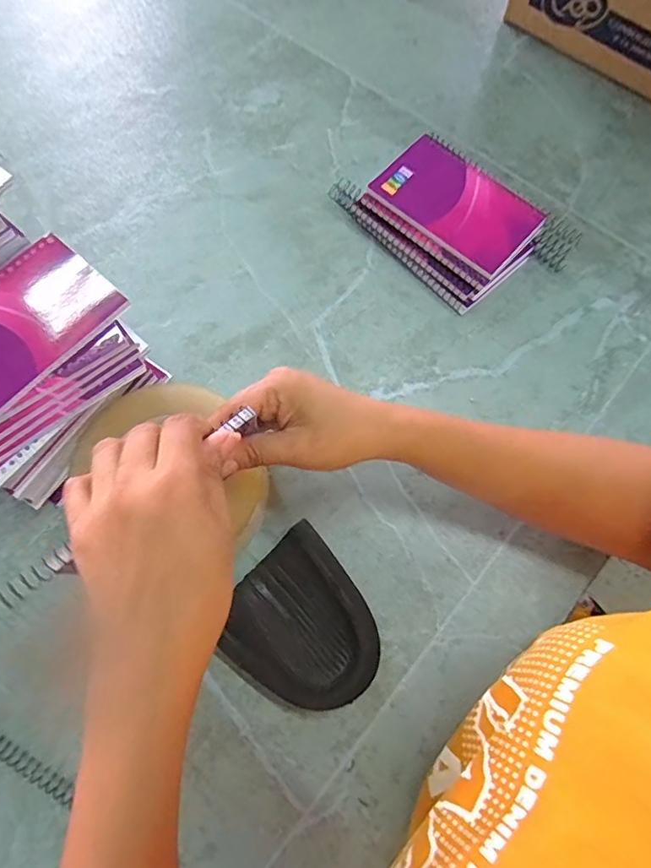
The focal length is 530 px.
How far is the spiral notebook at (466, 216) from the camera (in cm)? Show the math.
Edges: (392, 162), (520, 251)
Real size ≈ 12.8 cm
Size in pixels = √((520 - 392)² + (251 - 162)²) = 156 px
Depth = focal length · real size / size in pixels = 530 · 12.8 / 156 = 43.5 cm
